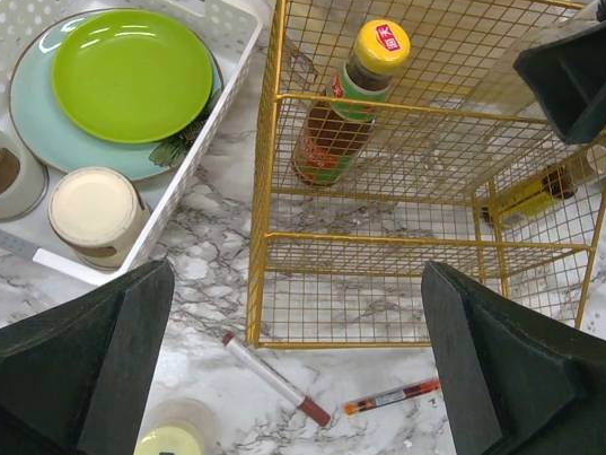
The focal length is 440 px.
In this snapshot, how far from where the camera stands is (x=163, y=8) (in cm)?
46.1

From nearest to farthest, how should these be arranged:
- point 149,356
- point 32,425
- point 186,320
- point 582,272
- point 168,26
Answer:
point 32,425
point 149,356
point 186,320
point 168,26
point 582,272

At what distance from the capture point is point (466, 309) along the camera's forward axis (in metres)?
0.105

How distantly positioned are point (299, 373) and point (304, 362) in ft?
0.033

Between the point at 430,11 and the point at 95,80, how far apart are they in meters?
0.330

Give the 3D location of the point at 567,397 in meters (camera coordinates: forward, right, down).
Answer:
(0.063, 0.039, 0.025)

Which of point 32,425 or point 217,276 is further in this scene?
point 217,276

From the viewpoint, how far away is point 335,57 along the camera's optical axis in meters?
0.350

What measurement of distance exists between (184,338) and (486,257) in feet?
1.074

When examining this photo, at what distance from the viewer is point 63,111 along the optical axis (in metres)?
0.425

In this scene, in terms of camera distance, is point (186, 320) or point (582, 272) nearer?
point (186, 320)

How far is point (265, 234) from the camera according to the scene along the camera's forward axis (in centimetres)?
28.9

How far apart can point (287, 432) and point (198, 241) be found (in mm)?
198

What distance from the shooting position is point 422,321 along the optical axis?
0.455 metres

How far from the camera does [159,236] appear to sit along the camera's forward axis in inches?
16.93

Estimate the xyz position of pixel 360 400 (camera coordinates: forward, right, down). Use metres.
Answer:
(0.422, 0.055, 0.164)

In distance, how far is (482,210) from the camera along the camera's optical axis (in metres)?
0.499
